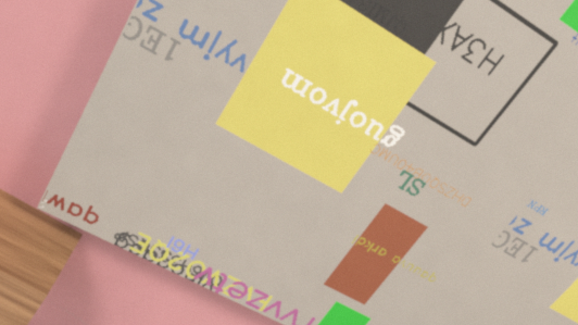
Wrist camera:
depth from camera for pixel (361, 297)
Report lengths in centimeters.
16.8

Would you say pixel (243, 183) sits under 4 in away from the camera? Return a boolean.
False

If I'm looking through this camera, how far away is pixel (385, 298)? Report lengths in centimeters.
16.8

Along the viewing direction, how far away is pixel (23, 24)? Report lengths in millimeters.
143

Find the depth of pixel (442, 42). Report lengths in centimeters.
13.8

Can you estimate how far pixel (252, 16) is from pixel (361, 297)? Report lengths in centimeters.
8.9

